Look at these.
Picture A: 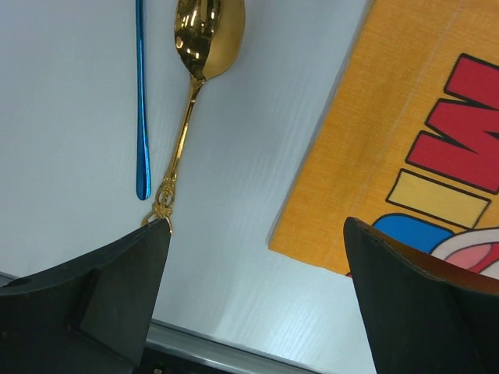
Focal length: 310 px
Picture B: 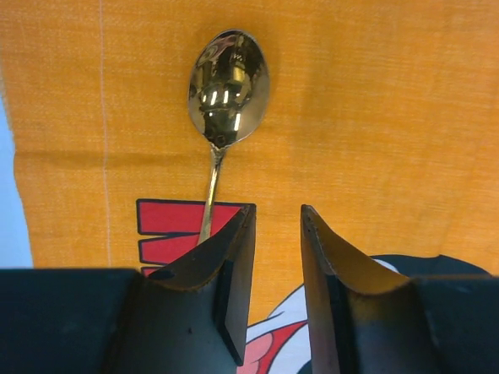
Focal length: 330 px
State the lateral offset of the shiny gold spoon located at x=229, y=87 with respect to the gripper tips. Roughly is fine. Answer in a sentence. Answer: It's 2 cm left.
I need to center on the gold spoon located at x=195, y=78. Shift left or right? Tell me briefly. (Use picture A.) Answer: My answer: left.
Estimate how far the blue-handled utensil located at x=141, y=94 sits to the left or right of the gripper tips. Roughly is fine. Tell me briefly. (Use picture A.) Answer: For the blue-handled utensil located at x=141, y=94: 8 cm left.
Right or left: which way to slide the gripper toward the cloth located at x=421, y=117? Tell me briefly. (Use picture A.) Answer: Looks like right.
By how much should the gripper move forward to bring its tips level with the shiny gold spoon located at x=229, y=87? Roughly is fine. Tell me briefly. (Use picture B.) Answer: 5 cm ahead.
